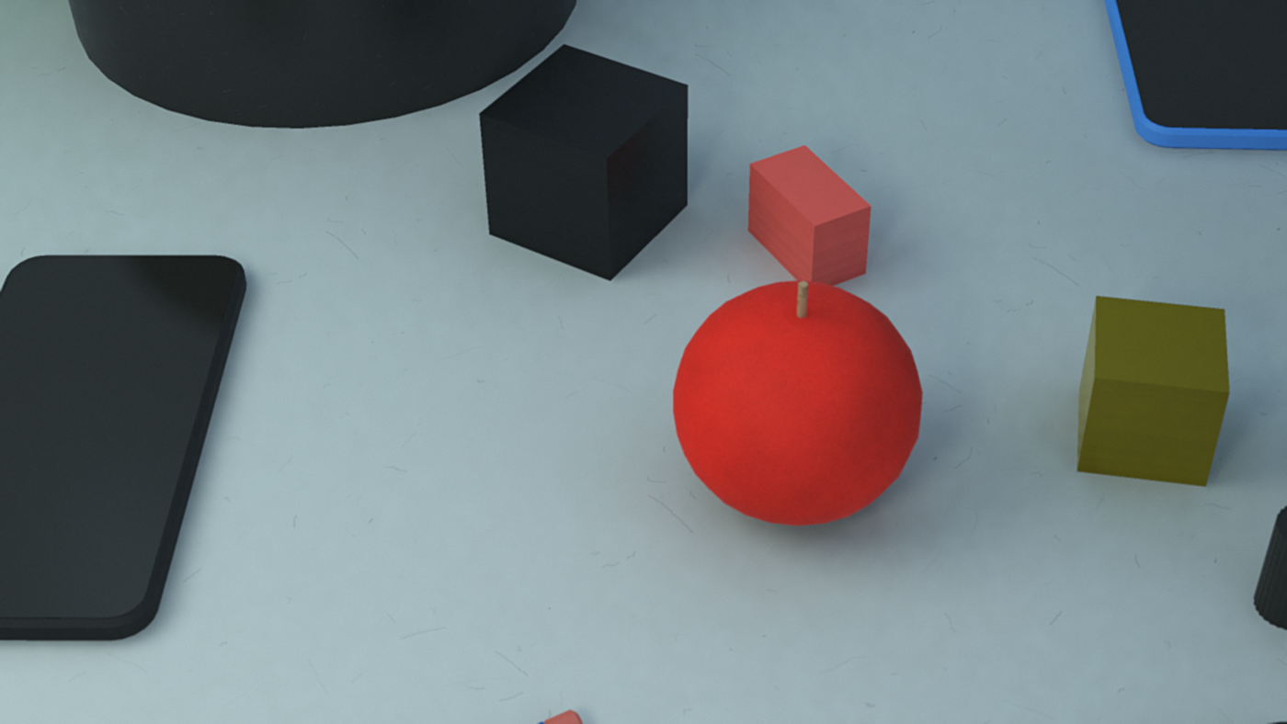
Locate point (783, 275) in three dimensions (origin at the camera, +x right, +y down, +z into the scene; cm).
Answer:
(4.4, -2.7, 61.0)

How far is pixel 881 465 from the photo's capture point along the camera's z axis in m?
0.498

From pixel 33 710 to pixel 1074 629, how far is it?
265 millimetres

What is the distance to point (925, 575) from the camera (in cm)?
51.3

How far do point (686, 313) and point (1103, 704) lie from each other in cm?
18.4

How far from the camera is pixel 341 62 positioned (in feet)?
2.164

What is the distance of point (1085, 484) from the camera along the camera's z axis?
538 millimetres

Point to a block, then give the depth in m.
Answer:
(1153,390), 0.518 m

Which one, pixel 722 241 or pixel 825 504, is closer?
pixel 825 504

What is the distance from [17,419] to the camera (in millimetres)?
552

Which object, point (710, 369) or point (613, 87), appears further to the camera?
point (613, 87)

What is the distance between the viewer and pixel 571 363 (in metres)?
0.580

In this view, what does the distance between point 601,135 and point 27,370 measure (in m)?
0.184

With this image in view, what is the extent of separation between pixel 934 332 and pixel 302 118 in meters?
0.237

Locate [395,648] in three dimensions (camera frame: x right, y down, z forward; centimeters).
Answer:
(-6.4, 7.4, 49.7)

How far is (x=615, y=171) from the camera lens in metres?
0.586

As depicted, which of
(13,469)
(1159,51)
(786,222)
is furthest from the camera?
(1159,51)

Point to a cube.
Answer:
(586, 160)

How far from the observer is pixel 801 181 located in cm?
60.3
